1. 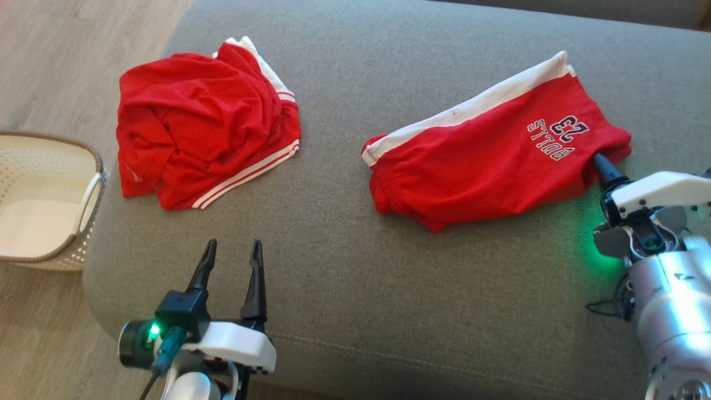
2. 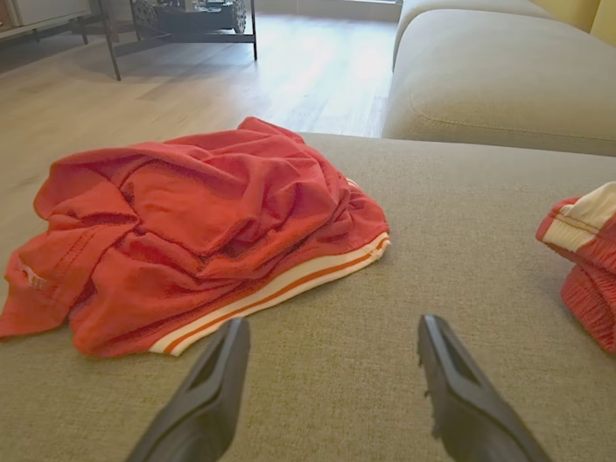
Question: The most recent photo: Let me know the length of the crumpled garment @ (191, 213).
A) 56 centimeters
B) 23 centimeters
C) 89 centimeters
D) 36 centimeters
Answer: B

